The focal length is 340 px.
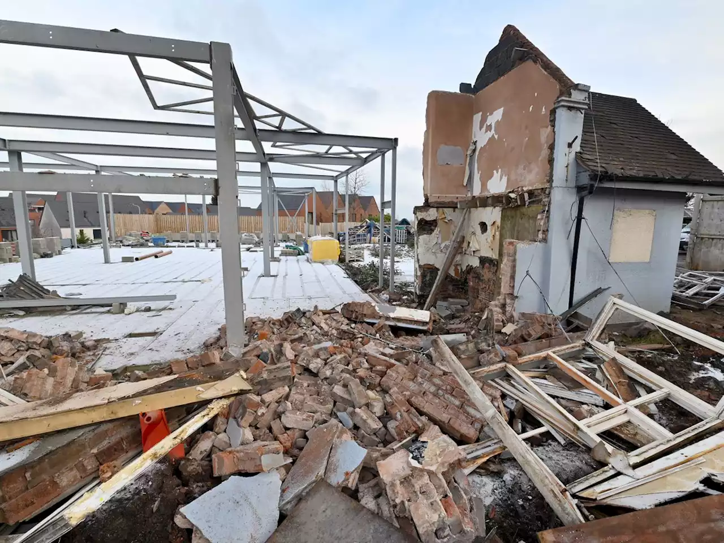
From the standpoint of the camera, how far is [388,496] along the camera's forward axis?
2.06 metres

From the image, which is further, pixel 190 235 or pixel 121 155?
pixel 190 235

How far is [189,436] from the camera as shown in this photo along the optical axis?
2521 mm

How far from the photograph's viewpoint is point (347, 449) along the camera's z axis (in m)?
2.35

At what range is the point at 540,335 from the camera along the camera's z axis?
494cm

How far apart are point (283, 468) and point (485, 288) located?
5.95 metres

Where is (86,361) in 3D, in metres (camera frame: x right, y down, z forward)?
(-3.62, 1.19, 4.45)

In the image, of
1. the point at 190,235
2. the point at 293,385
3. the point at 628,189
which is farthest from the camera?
the point at 190,235

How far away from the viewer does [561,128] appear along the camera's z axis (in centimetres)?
531

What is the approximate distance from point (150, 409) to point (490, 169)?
6889mm

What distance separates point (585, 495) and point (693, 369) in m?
3.85

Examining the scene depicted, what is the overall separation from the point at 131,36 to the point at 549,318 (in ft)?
21.0

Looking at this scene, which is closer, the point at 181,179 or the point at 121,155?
the point at 181,179

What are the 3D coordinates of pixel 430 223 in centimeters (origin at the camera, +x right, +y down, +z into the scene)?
(167, -119, 831)

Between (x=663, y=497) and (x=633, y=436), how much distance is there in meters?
0.93

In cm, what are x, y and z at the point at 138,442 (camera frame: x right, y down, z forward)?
(-161, 123, 244)

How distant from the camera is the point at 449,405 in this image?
9.97 ft

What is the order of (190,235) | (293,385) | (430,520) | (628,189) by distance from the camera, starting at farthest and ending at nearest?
(190,235)
(628,189)
(293,385)
(430,520)

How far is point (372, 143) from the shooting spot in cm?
745

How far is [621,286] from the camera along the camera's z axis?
6.18 meters

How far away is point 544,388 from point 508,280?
8.42 feet

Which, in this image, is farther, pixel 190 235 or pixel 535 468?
pixel 190 235

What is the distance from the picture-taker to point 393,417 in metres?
2.87
